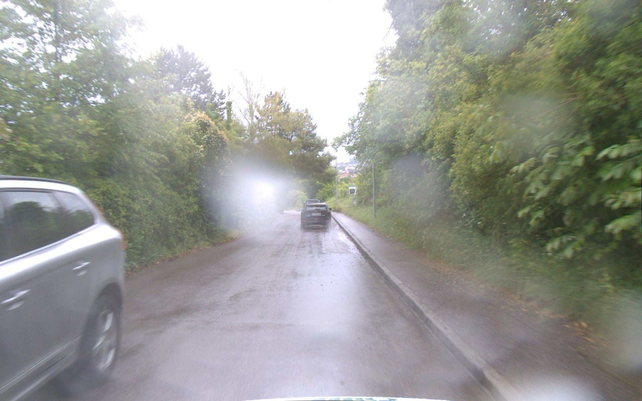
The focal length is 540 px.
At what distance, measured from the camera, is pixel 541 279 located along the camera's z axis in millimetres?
7111

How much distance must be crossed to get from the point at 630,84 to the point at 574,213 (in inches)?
70.5

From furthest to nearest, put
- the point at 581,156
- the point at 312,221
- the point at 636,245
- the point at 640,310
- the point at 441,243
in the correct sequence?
1. the point at 312,221
2. the point at 441,243
3. the point at 636,245
4. the point at 581,156
5. the point at 640,310

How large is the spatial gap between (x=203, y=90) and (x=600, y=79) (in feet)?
161

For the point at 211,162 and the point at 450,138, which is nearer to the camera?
the point at 450,138

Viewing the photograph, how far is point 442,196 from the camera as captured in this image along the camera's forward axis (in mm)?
14279

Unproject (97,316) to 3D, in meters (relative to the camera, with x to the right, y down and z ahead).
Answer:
(-1.81, 0.91, 4.29)

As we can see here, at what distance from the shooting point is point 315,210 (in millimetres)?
29857

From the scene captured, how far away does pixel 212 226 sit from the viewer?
18469 mm

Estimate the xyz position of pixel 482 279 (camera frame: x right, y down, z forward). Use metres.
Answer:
(2.74, 1.38, 9.50)

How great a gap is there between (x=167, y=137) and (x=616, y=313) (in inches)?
474

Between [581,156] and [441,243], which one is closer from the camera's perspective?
[581,156]

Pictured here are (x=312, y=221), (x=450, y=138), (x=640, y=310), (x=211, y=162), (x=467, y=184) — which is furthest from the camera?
(x=312, y=221)

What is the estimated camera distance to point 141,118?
39.4 feet

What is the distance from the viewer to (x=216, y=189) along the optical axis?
63.8ft

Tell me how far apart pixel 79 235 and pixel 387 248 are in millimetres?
12361

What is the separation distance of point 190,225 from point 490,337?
1194 centimetres

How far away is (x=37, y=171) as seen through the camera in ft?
26.7

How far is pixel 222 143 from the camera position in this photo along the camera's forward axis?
17383 mm

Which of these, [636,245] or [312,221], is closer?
[636,245]

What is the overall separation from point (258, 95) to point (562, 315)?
3488cm

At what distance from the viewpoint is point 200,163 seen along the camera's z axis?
684 inches

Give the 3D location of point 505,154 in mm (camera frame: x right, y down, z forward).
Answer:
(2625, -599, 7925)
